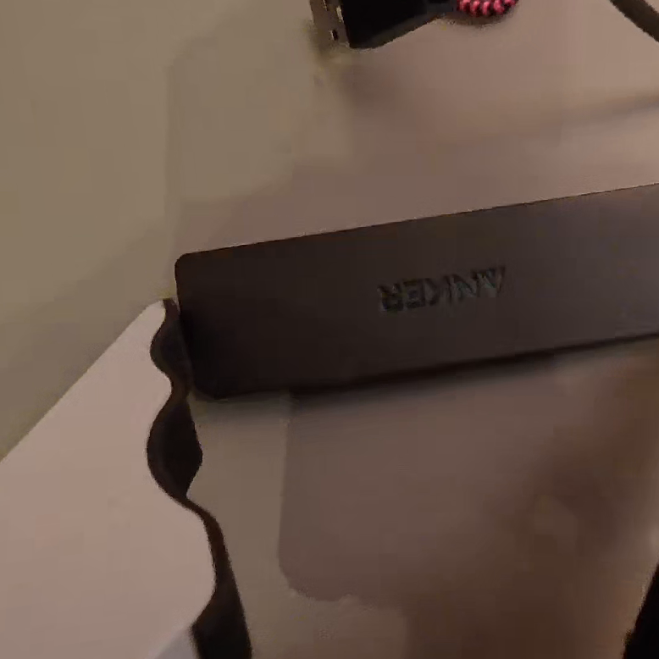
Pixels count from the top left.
Question: Estimate depth: pixel [326, 548].
Options: 15.0 centimeters | 9.4 centimeters | 24.0 centimeters
Answer: 15.0 centimeters

Question: Which is farther from the spot the photo was taken from, pixel [578, 59] or pixel [107, 22]?
Options: pixel [578, 59] | pixel [107, 22]
Answer: pixel [107, 22]

Question: please estimate depth for the flat black USB hub at [443, 293]
Options: 7.0 centimeters | 3.6 centimeters | 13.8 centimeters | 1.8 centimeters
Answer: 13.8 centimeters

Question: Which is the closer of the two, pixel [655, 244] or pixel [316, 488]?
Options: pixel [655, 244] | pixel [316, 488]
Answer: pixel [655, 244]

Question: Find the distance between pixel [113, 628] and the flat black USB hub at [443, 293].
Options: 8.9 centimeters | 5.4 centimeters
Answer: 8.9 centimeters

